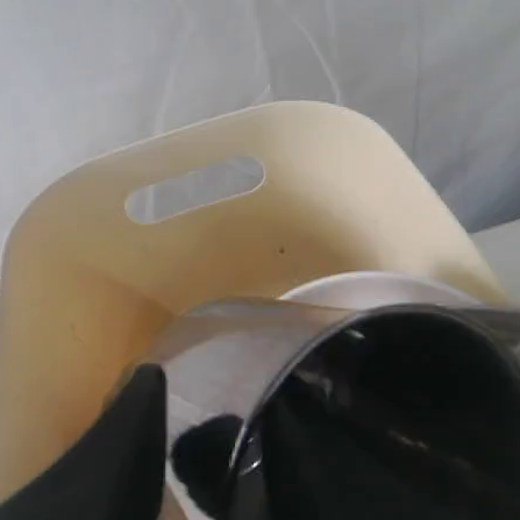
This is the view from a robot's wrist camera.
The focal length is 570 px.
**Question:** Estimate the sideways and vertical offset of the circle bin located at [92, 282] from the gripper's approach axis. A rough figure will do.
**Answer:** left by 6 centimetres and down by 5 centimetres

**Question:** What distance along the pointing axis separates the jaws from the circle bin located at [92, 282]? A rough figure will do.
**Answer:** ~19 centimetres

